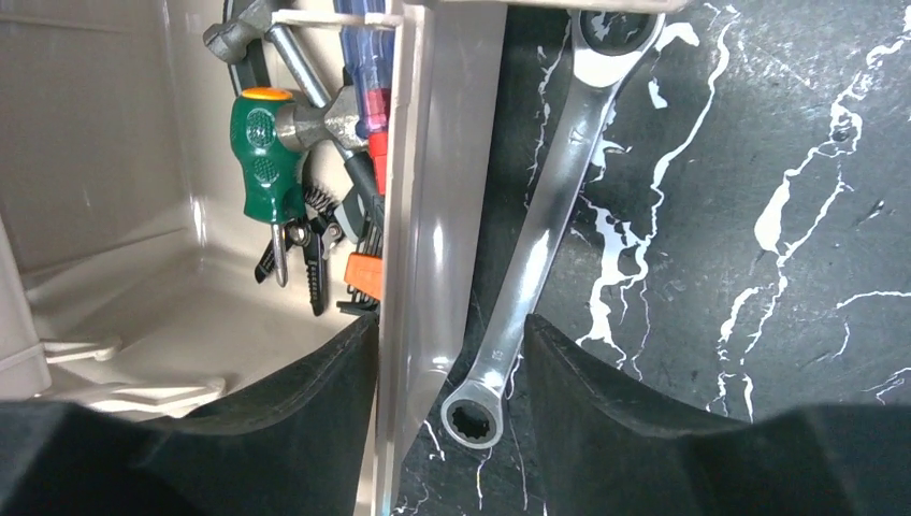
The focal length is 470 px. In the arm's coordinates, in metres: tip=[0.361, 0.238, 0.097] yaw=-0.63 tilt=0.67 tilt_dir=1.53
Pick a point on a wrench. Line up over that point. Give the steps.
Wrench: at (615, 37)
Spot straight below the gripper: (450, 322)
Offset right in the image: about 0.035 m
Offset up in the image: about 0.090 m
Image right, in the arm's axes = (cos(yaw), sin(yaw)) = (cos(-0.63), sin(-0.63)) = (0.808, -0.589)
Image up, in the arm's axes = (-sin(yaw), cos(yaw)) = (0.589, 0.808)
Move = offset right * image right + offset up * image up = 0.035 * (0.808, -0.589) + 0.090 * (0.589, 0.808) = (0.081, 0.052) m
New position = tip + move = (0.361, 0.238) + (0.081, 0.052) = (0.442, 0.290) m
Distance to move = sqrt(0.081^2 + 0.052^2) = 0.096 m
Already lined up (within 0.02 m)? 0.096 >= 0.02, so no
